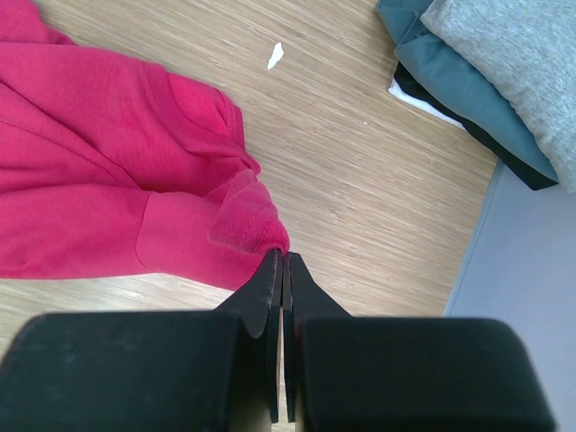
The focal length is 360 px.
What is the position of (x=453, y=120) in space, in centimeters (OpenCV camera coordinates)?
(19.1, -11.0, 41.4)

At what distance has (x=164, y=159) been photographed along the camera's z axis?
30.9 cm

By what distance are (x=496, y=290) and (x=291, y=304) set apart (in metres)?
0.425

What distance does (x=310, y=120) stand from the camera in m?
0.378

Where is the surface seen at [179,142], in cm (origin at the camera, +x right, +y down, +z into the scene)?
(-9.2, -6.2, 30.6)

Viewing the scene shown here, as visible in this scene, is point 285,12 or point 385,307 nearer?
point 285,12

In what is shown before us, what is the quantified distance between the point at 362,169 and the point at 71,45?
29.3 centimetres

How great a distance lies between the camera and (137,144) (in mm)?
305

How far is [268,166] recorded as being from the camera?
14.59 inches

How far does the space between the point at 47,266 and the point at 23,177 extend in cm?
7.6

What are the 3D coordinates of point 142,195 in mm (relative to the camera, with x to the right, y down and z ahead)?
(-117, -16, 292)

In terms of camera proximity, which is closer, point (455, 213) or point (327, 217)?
point (327, 217)

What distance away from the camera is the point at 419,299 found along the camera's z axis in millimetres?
433

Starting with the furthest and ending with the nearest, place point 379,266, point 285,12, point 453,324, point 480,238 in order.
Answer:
point 480,238 → point 379,266 → point 285,12 → point 453,324

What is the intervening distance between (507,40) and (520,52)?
0.047 feet

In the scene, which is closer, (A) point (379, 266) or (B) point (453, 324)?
(B) point (453, 324)

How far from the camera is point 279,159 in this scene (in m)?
0.373

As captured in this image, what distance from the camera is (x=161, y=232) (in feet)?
0.875

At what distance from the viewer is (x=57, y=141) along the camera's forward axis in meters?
0.295

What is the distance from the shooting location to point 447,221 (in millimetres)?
434

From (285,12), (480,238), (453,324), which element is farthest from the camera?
(480,238)

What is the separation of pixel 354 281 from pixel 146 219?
236 millimetres

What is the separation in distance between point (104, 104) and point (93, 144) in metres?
0.035
